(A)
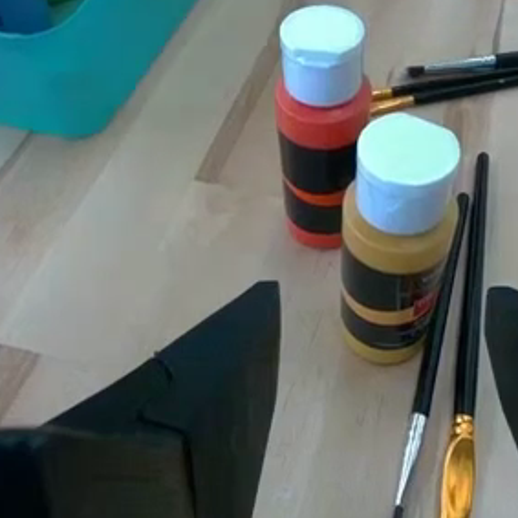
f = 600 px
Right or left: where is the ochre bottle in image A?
right
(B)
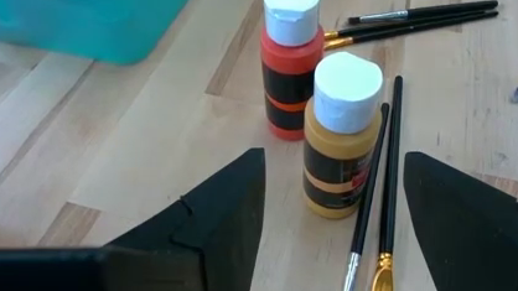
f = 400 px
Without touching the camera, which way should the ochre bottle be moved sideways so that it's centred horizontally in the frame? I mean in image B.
left
